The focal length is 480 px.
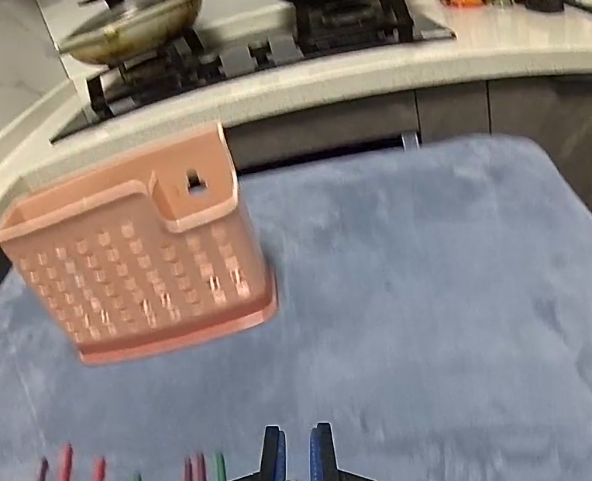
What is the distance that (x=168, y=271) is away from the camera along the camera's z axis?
343 millimetres

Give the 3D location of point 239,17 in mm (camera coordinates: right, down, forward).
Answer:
(-144, -591, 1163)

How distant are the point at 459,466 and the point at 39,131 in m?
1.10

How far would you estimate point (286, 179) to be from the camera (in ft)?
1.84

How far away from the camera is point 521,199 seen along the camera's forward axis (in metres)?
0.43

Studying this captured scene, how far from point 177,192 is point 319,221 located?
0.16 metres

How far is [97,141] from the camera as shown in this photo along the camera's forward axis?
74.8 centimetres

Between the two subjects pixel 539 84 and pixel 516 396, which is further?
pixel 539 84

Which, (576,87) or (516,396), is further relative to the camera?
(576,87)

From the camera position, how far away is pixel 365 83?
0.69 metres

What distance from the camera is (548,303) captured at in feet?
1.06

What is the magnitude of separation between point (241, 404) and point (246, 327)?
0.07 metres

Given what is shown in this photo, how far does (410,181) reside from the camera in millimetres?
498

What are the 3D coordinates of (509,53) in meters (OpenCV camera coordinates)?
(0.323, -0.301, 0.655)

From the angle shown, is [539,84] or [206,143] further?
[539,84]

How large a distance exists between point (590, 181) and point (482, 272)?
604 mm

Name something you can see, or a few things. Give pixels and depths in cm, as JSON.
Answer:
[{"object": "pink perforated utensil basket", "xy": [142, 275], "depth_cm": 34.2}, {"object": "blue-grey mat", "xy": [490, 345], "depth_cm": 30.7}]

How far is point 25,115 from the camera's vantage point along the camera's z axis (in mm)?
991
